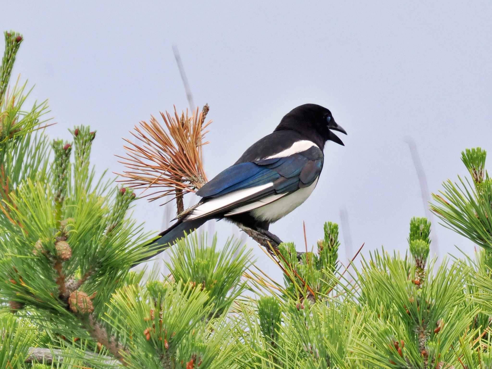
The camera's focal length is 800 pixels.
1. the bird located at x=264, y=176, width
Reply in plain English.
About 4 inches, judging by the image.
